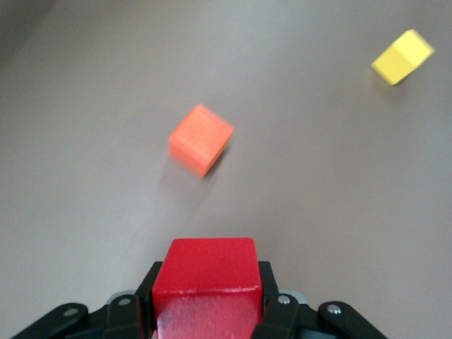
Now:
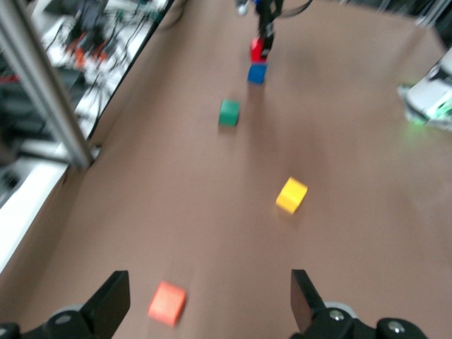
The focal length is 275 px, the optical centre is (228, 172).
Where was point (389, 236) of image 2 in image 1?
out of view
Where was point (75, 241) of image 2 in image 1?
[71, 26]
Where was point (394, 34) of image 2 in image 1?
out of view
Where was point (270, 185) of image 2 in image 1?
[367, 42]
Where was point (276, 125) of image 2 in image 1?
out of view
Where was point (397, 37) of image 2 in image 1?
out of view
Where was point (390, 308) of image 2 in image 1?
out of view
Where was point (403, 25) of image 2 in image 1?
out of view
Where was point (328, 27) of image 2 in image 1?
out of view
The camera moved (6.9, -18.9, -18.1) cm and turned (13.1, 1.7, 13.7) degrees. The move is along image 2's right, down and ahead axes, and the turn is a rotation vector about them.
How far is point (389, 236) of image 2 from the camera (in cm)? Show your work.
In image 1: out of view, so can't triangulate
Depth ~ 65.0 cm
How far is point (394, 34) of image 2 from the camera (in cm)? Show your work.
In image 1: out of view, so can't triangulate
Depth ~ 125.2 cm
